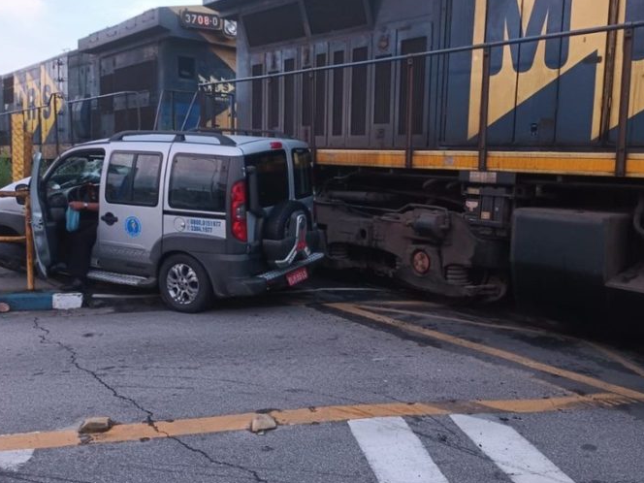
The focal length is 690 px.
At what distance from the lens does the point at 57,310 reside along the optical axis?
7623 millimetres

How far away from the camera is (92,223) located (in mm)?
8210

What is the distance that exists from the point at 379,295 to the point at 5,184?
8.25 meters

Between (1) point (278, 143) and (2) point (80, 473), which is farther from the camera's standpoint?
(1) point (278, 143)

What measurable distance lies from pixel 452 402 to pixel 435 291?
2.91 m

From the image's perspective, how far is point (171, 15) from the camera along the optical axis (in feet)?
43.5

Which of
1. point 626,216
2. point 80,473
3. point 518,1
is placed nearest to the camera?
point 80,473

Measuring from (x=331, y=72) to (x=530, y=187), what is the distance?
3848 millimetres

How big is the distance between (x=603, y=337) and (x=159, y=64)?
10.3m

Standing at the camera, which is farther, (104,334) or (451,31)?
(451,31)

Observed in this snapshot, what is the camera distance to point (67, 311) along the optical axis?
7.57 metres

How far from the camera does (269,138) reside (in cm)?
792

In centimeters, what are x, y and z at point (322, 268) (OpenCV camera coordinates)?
(1, 39, 1012)

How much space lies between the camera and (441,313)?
24.9 ft

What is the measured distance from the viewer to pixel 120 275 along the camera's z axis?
26.2 ft

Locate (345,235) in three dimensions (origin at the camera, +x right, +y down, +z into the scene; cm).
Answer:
(30, -8, 864)

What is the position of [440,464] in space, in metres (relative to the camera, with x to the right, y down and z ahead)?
(0.67, 1.26, 3.88)

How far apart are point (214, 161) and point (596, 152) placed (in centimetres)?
377

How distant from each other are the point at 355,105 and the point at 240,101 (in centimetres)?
281

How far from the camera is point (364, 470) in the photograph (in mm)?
3791

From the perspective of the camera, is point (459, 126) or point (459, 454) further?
point (459, 126)

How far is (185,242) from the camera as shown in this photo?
7420 millimetres

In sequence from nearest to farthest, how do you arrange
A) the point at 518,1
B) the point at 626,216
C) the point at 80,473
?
the point at 80,473 < the point at 626,216 < the point at 518,1
